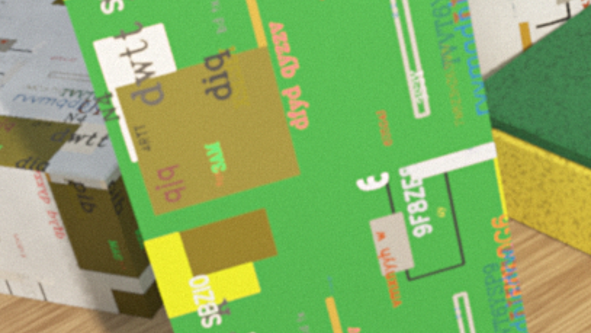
Does the spot at pixel 44,266 appear deeper in the image than the spot at pixel 360,70? Yes or no?
Answer: Yes
Order the spot at pixel 363,10 and the spot at pixel 500,80 by distance to the camera: which is closest?
Answer: The spot at pixel 363,10
Given the spot at pixel 439,16 and the spot at pixel 63,34, return the one farther from the camera.
Answer: The spot at pixel 63,34
